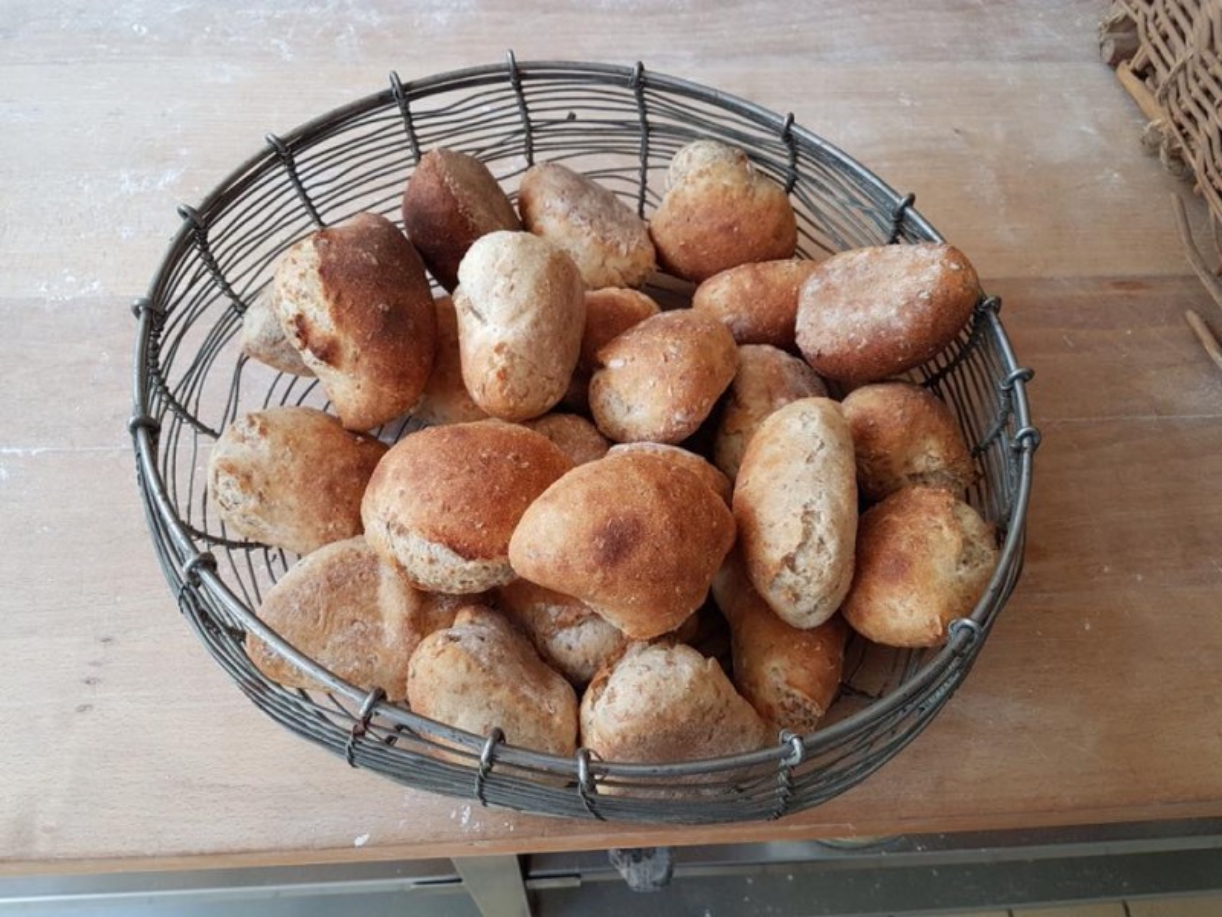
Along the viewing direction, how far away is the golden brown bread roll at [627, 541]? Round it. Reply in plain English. The distance from the camera to the golden brown bread roll at [627, 541] is 60 centimetres.
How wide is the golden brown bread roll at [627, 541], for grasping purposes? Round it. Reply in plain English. The physical width of the golden brown bread roll at [627, 541] comes out to 9 centimetres.
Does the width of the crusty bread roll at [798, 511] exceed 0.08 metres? no
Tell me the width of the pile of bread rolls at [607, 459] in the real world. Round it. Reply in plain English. The real width of the pile of bread rolls at [607, 459] is roughly 35 centimetres.
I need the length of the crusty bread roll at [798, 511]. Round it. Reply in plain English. The length of the crusty bread roll at [798, 511] is about 10 centimetres.
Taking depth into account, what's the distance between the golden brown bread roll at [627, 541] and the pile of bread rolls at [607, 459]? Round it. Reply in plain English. The 3D distance between the golden brown bread roll at [627, 541] and the pile of bread rolls at [607, 459] comes to 4 centimetres.
